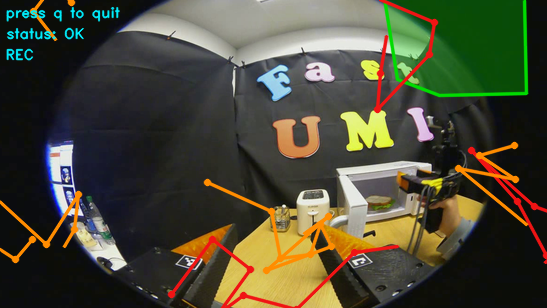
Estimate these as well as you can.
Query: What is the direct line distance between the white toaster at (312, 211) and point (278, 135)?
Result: 63.3 centimetres
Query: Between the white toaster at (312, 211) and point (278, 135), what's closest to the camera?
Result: the white toaster at (312, 211)
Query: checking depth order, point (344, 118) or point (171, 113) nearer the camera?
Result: point (171, 113)
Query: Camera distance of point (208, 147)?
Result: 79.4 centimetres
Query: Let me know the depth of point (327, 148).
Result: 88.1 centimetres
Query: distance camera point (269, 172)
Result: 96.1 centimetres
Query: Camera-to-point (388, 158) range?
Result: 76.0 centimetres
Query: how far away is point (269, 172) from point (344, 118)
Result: 63.7 centimetres
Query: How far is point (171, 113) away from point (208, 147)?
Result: 30.8 centimetres
